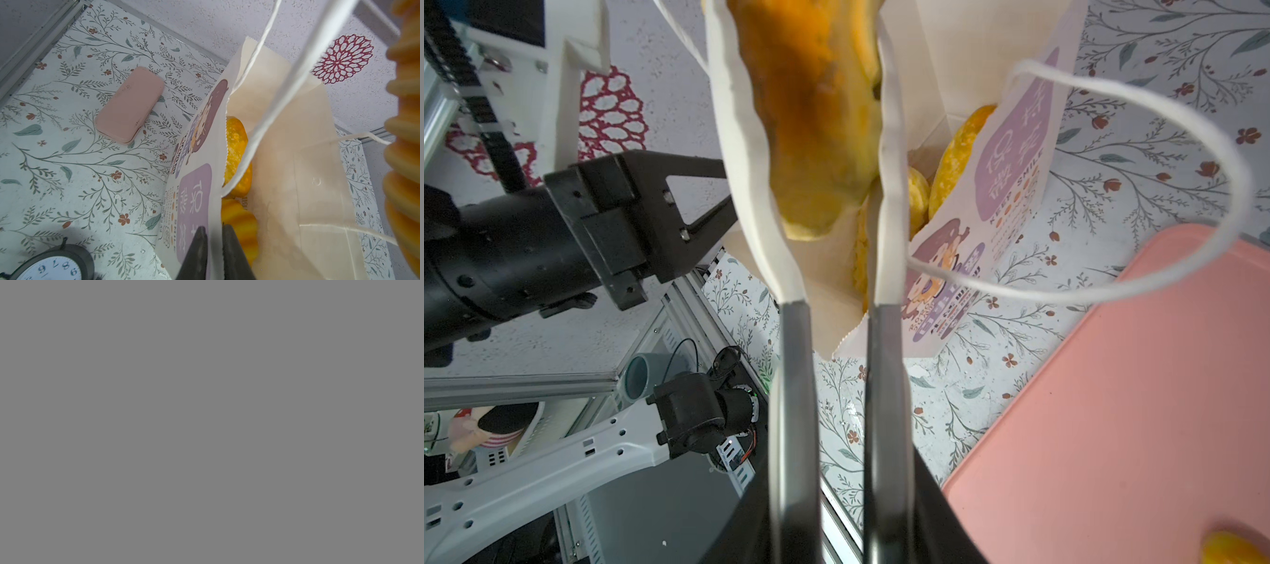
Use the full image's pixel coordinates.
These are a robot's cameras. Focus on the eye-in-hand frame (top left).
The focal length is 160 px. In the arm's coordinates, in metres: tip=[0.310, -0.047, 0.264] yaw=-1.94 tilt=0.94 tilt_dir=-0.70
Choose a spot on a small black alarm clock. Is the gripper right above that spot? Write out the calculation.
Small black alarm clock: at (46, 272)
Where the gripper would land: (214, 236)
Offset right in the image ≈ -0.136 m
Offset up in the image ≈ -0.055 m
Image right, in the arm's axes = (cos(yaw), sin(yaw)) = (cos(-1.94), sin(-1.94)) = (-0.361, -0.933)
Image up, in the arm's axes = (-sin(yaw), cos(yaw)) = (0.933, -0.361)
Move = offset right × image right + offset up × image up = -0.136 × (-0.361, -0.933) + (-0.055) × (0.933, -0.361) = (-0.002, 0.147) m
New position = tip + move = (0.310, -0.047) + (-0.002, 0.147) = (0.308, 0.100) m
Length of the move = √((-0.002)² + 0.147²) = 0.147 m
Lined up (within 0.02 m)? 0.147 ≥ 0.02, so no
